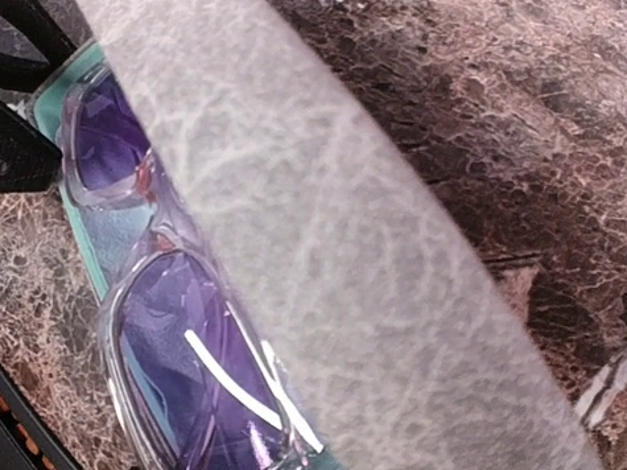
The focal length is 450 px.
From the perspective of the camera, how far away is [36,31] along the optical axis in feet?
0.443

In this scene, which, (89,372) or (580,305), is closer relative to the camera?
(580,305)

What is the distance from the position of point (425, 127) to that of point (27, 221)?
14.5 cm

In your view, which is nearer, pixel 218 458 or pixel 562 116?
pixel 218 458

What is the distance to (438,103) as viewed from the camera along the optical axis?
120 mm

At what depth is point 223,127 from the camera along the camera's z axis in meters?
0.037

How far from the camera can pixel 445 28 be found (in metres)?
0.124

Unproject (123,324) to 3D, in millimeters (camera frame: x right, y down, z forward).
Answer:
(-42, 20, 93)

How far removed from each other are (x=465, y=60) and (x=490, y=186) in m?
0.039

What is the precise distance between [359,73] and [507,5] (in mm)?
53

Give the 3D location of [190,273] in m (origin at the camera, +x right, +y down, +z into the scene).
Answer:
(-0.026, 0.008, 0.094)

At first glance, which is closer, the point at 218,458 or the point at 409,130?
the point at 218,458

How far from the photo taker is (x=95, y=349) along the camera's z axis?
131mm

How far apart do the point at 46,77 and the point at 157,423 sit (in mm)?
148

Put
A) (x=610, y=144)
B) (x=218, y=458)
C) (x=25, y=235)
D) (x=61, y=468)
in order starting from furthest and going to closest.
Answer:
(x=25, y=235) → (x=61, y=468) → (x=610, y=144) → (x=218, y=458)

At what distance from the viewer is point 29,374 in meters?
0.137

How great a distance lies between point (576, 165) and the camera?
108 mm

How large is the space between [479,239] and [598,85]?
0.061 metres

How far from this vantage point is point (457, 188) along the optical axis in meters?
0.114

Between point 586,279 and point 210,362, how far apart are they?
3.69 inches

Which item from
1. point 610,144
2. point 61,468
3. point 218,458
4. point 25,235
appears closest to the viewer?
point 218,458

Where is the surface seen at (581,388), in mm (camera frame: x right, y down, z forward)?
(69, 38, 97)

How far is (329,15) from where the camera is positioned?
5.27 inches
